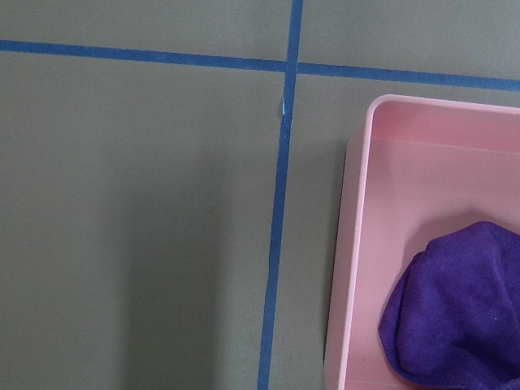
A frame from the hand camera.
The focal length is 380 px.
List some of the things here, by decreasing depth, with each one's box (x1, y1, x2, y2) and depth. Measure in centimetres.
- pink plastic bin: [325, 95, 520, 390]; 33.9 cm
- purple cloth: [379, 222, 520, 390]; 31.7 cm

